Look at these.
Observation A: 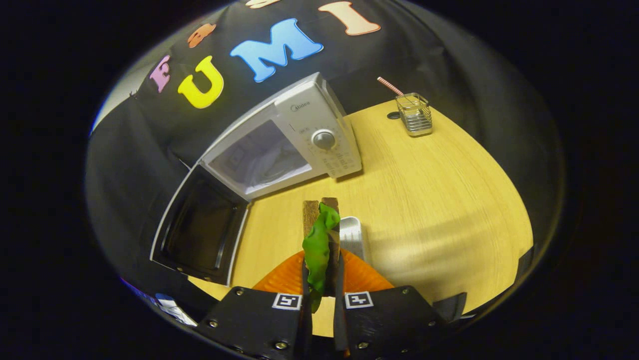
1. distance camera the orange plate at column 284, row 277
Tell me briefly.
Its depth is about 0.089 metres.
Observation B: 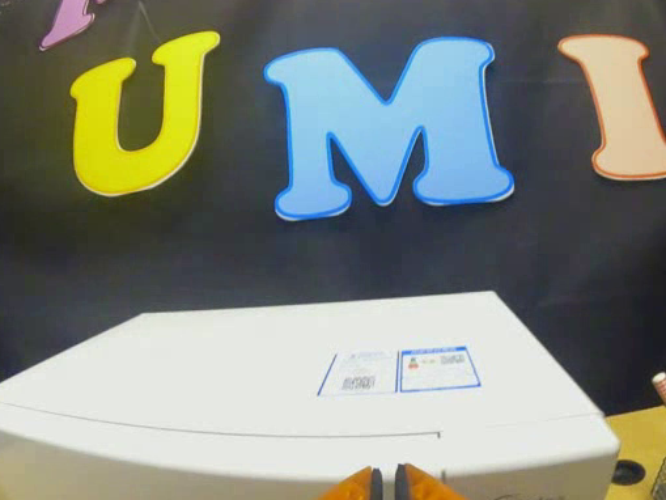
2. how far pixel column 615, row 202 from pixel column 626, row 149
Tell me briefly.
Just about 0.097 metres.
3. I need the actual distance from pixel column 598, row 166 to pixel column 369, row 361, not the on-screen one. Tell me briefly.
The distance is about 0.503 metres.
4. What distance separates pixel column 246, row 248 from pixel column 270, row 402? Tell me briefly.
~0.448 metres
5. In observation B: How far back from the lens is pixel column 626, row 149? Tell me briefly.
I'd estimate 0.511 metres.
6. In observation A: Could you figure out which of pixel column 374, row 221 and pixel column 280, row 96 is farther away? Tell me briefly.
That would be pixel column 374, row 221.
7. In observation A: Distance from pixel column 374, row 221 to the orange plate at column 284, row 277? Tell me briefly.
The distance is about 0.240 metres.
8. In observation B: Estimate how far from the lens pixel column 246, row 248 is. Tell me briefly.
I'd say 0.626 metres.
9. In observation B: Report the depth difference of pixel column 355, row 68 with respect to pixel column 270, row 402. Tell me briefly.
By about 0.390 metres.
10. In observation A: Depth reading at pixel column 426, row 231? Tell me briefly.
Pixel column 426, row 231 sits about 0.232 metres away.
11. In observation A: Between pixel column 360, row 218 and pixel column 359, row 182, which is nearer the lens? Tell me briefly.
Pixel column 360, row 218, I think.
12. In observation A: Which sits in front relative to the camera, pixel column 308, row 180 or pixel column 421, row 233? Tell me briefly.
Pretty sure it's pixel column 421, row 233.
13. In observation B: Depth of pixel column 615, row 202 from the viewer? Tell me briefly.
0.520 metres or so.
